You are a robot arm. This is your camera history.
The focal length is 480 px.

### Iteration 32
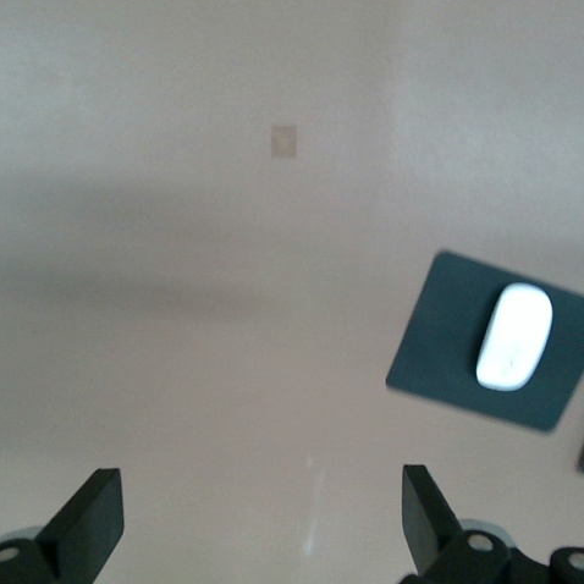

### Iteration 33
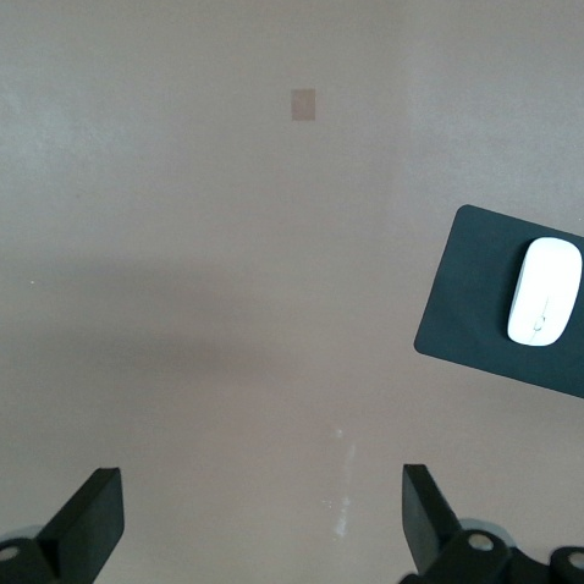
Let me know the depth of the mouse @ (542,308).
Approximately 471 mm

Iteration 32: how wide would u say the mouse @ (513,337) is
Approximately 64 mm

